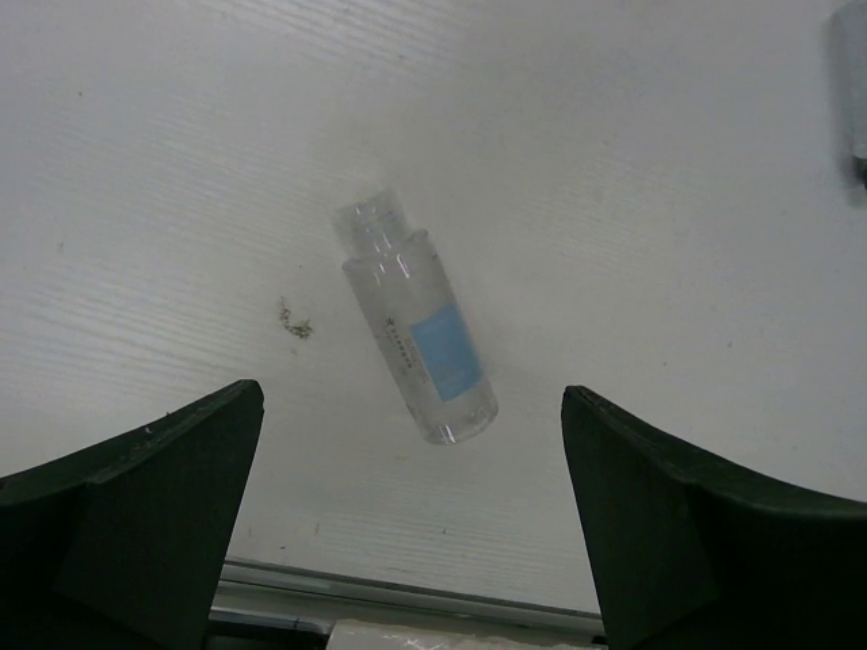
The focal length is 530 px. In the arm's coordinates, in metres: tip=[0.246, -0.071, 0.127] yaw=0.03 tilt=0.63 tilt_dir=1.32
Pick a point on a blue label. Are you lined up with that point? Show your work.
Blue label: pixel (417, 340)
Going straight down, the gripper lands at: (379, 323)
Error right in the image: about 0.016 m
Error up in the image: about -0.006 m
Image right, in the arm's axes = (cos(yaw), sin(yaw)) = (cos(0.03), sin(0.03)) = (1.000, 0.030)
Image up, in the arm's axes = (-sin(yaw), cos(yaw)) = (-0.030, 1.000)
Move = error right * image right + error up * image up = 0.016 * (1.000, 0.030) + (-0.006) * (-0.030, 1.000) = (0.016, -0.006) m
Goal = tip + move = (0.246, -0.071) + (0.016, -0.006) = (0.262, -0.077) m
Distance to move = sqrt(0.016^2 + (-0.006)^2) = 0.017 m
Lined up (within 0.02 m)? 0.017 < 0.02, so yes
